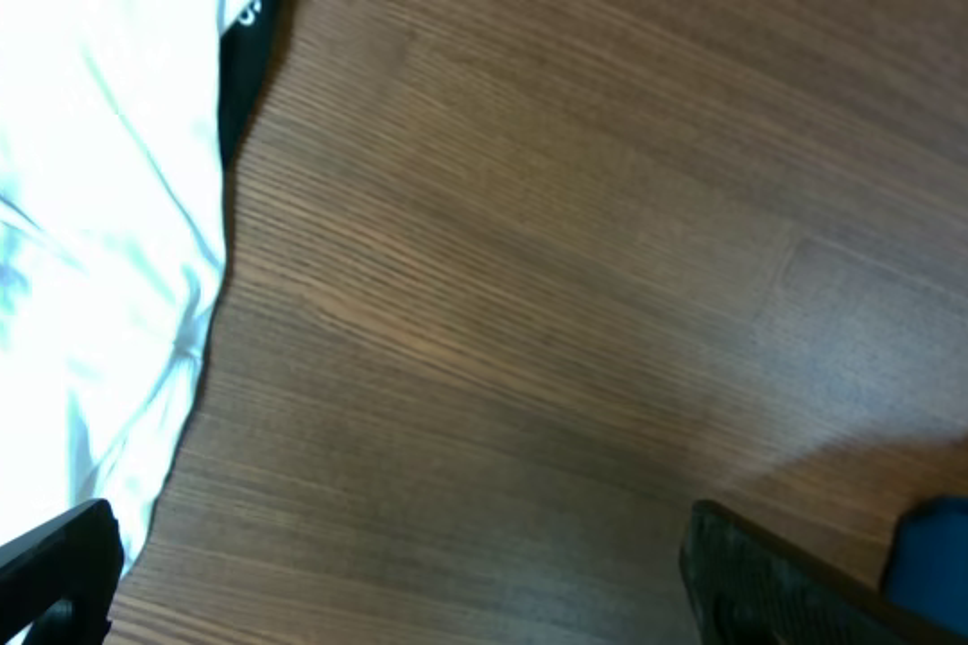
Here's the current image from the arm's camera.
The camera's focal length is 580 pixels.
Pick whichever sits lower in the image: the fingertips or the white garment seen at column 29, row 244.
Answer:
In the image, the fingertips appear lower than the white garment seen at column 29, row 244.
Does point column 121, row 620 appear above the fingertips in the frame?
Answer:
No.
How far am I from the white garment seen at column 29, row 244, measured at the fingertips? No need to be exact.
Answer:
14 centimetres, roughly.
